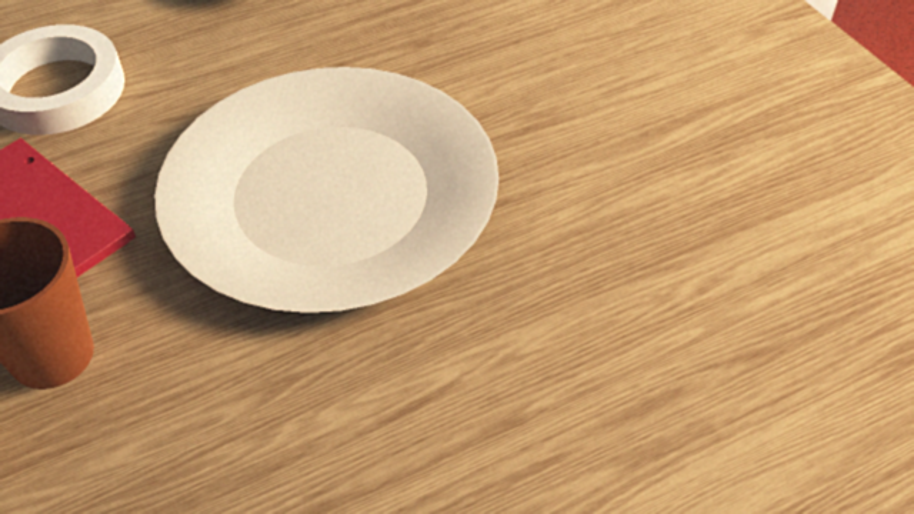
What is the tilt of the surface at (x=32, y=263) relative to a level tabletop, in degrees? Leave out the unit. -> 83
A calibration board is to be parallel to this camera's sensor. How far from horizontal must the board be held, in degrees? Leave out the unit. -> 40
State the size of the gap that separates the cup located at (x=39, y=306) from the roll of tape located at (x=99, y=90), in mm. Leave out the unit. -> 185
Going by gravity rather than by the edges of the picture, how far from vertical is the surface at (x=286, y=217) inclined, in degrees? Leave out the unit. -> 90
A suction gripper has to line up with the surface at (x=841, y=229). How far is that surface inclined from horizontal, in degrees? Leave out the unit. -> 0
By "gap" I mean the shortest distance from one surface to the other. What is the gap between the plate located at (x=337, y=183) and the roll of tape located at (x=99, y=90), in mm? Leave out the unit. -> 87
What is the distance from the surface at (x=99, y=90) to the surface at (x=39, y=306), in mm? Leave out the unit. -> 270
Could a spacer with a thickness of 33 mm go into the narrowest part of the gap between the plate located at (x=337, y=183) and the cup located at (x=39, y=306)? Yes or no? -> Yes.
